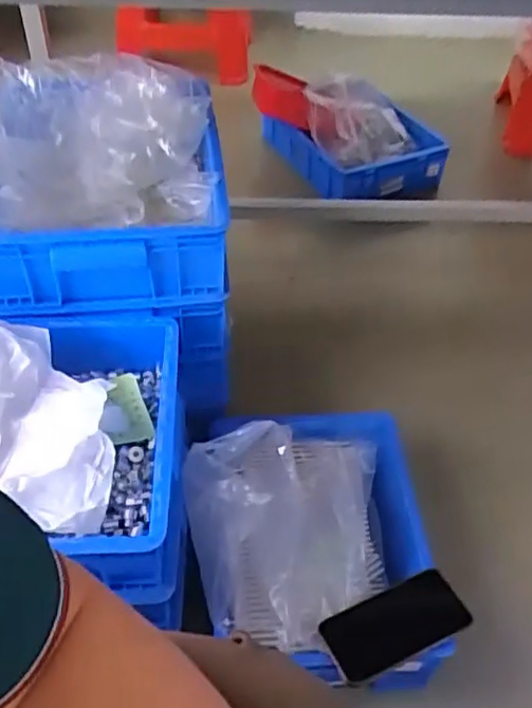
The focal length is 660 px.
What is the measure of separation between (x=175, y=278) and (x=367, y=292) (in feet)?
2.197

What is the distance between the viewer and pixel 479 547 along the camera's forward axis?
0.925 m

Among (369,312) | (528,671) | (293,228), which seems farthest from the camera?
(369,312)

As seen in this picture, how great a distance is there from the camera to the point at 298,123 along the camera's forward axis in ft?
4.907

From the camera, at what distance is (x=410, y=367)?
1460mm

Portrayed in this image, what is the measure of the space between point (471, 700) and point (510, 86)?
1.584m

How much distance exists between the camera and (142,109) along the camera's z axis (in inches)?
33.35

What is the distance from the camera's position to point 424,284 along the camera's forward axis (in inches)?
54.18

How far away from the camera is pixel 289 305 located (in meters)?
1.359

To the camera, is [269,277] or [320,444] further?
[269,277]

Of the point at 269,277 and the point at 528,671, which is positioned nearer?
the point at 528,671

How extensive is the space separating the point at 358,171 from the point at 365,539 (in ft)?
3.023

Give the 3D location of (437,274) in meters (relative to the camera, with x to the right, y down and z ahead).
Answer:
(0.351, -0.164, 1.359)

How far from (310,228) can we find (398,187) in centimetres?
40.2

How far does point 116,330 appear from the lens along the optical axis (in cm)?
77.7

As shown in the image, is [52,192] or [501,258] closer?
[52,192]

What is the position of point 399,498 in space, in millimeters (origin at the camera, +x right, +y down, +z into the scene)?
(175, 190, 874)

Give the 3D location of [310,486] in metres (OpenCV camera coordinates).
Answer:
(0.056, 0.168, 0.840)

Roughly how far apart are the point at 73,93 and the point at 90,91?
0.029m

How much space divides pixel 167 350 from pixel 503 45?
5.718 feet

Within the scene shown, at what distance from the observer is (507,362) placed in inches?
57.50

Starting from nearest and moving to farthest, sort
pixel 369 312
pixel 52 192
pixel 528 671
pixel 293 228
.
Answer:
pixel 52 192
pixel 528 671
pixel 293 228
pixel 369 312

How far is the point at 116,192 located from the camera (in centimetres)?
79.5
